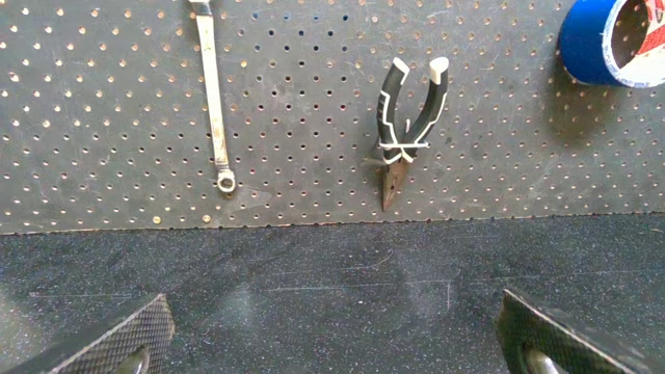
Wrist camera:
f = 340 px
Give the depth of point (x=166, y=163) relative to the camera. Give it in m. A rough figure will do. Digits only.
0.33

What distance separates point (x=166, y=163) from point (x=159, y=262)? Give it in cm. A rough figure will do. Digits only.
10

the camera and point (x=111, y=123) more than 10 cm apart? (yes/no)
yes

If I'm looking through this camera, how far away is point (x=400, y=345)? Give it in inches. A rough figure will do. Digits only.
10

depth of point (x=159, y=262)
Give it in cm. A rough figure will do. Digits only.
32

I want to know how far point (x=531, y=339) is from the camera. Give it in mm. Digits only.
74

